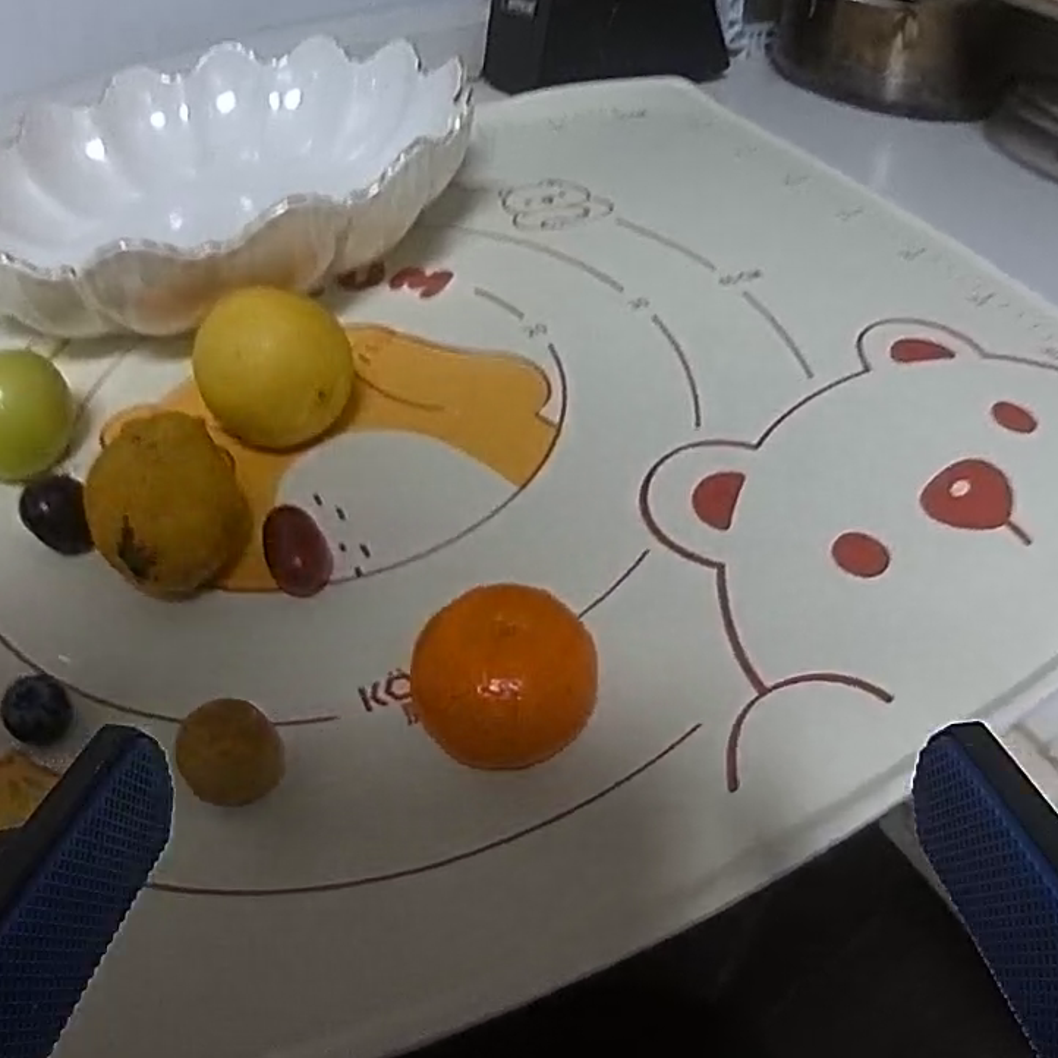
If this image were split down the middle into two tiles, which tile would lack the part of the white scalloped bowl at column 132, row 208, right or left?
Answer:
Right
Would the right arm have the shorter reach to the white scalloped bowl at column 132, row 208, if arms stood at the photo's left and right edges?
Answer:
No
